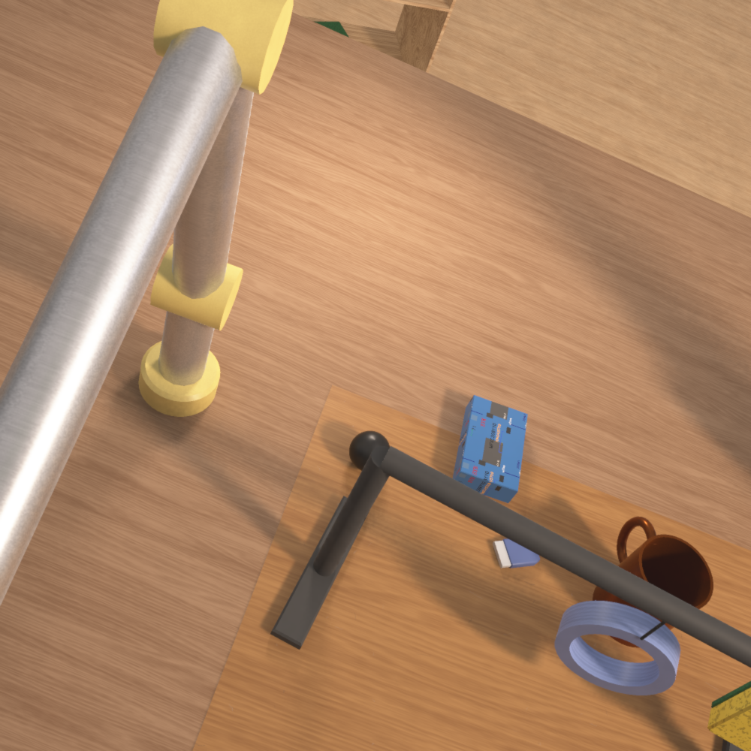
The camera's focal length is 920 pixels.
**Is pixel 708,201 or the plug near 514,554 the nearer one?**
the plug near 514,554

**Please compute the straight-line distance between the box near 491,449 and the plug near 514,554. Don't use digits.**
twelve centimetres

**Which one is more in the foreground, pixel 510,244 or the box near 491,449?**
the box near 491,449

